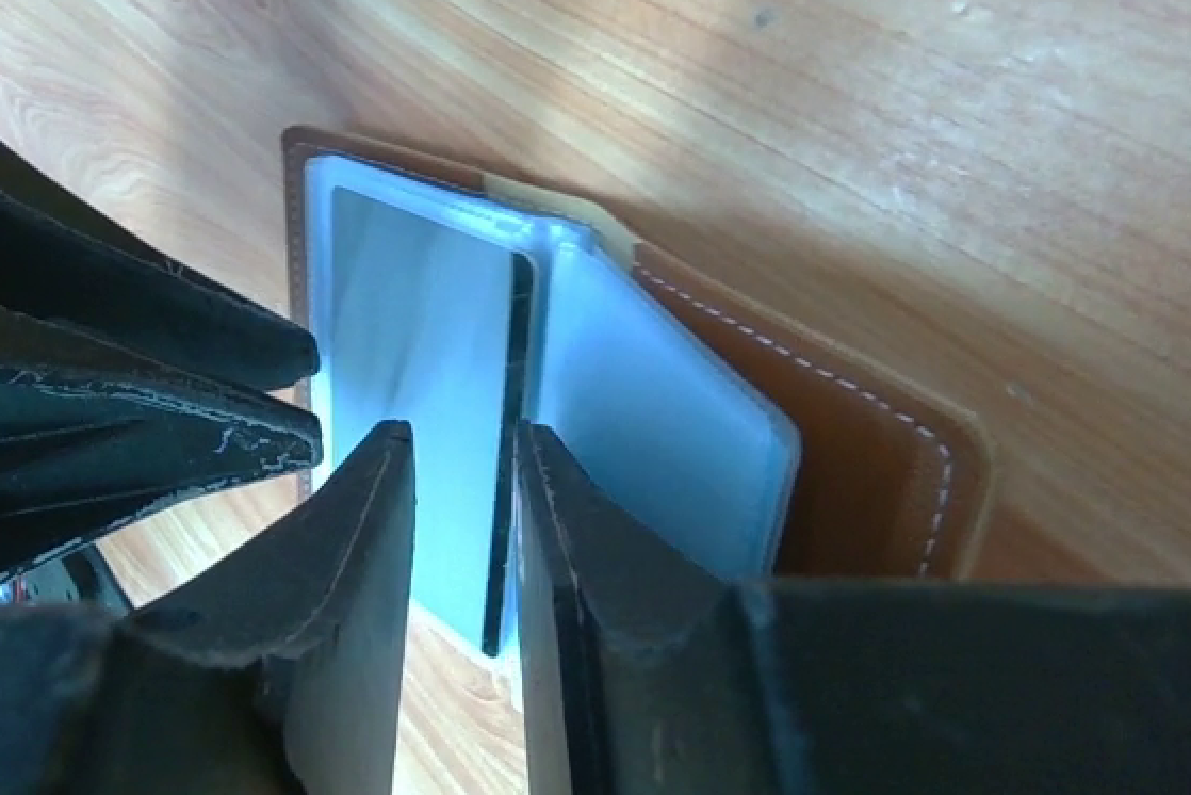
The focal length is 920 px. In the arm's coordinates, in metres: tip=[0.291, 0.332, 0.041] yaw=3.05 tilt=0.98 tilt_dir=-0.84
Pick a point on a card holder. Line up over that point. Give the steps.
Card holder: pixel (887, 514)
Going straight down, the gripper lands at: (547, 401)
Error right in the image ≈ 0.062 m
Error up in the image ≈ 0.001 m
Image right, in the arm's axes = (cos(yaw), sin(yaw)) = (cos(3.05), sin(3.05)) = (-0.996, 0.091)
Image up, in the arm's axes = (-sin(yaw), cos(yaw)) = (-0.091, -0.996)
Move = error right * image right + error up * image up = 0.062 * (-0.996, 0.091) + 0.001 * (-0.091, -0.996) = (-0.062, 0.005) m
Goal = tip + move = (0.291, 0.332) + (-0.062, 0.005) = (0.229, 0.337) m
Distance to move = sqrt((-0.062)^2 + 0.005^2) = 0.062 m
Lined up before the move (within 0.02 m)? 0.062 >= 0.02, so no
